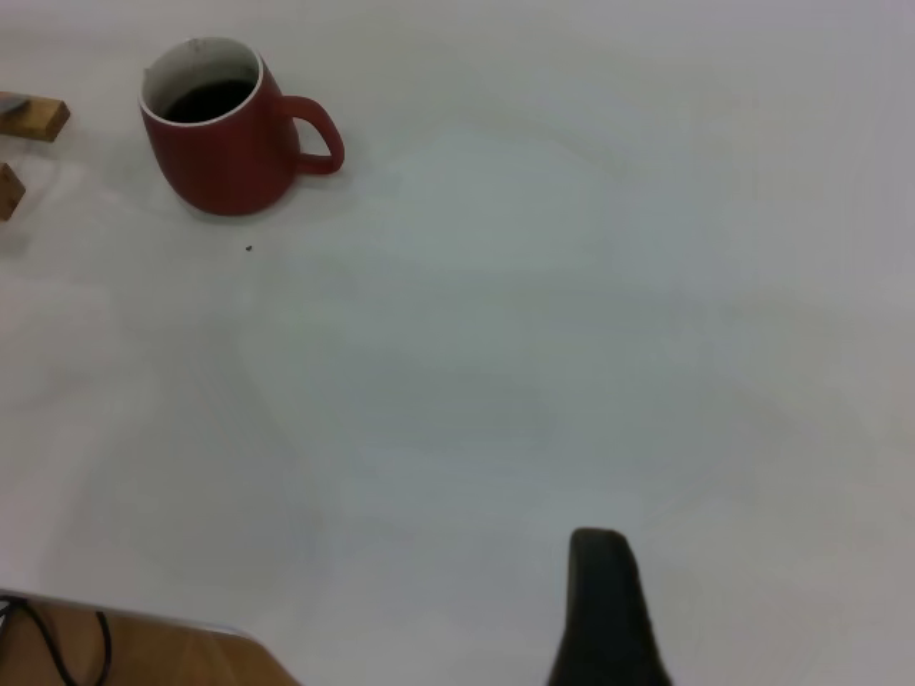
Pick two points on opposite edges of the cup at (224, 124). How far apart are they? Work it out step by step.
True size ≈ 9.2 cm
Opposite edges: (157, 161), (283, 94)
Size in pixels = √((283 - 157)² + (161 - 94)²) = 143 px
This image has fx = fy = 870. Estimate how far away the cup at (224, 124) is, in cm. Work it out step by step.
Depth = focal length · true size / size in pixels = 870 · 9.2 / 143 = 56.0 cm
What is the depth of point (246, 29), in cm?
70.5
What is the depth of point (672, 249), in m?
0.581
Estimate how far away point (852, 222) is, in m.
0.587
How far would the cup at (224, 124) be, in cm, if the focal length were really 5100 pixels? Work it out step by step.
Depth = focal length · true size / size in pixels = 5100 · 9.2 / 143 = 328.1 cm
